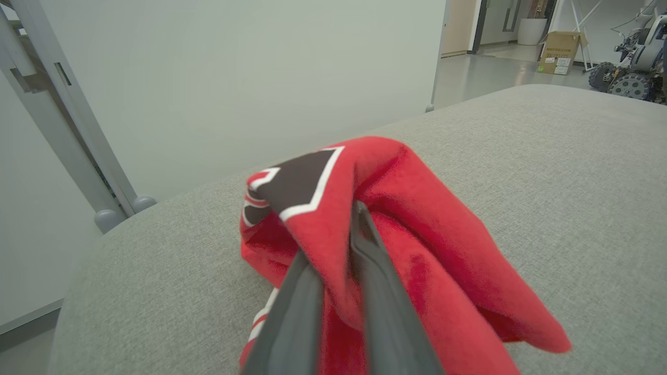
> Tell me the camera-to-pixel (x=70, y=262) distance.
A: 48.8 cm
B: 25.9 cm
A
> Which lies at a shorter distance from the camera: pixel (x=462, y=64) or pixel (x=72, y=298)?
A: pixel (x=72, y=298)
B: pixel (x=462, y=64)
A
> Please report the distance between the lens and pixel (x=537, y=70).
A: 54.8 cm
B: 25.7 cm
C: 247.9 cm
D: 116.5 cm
C
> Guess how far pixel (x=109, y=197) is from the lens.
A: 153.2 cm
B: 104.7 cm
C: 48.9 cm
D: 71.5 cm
C
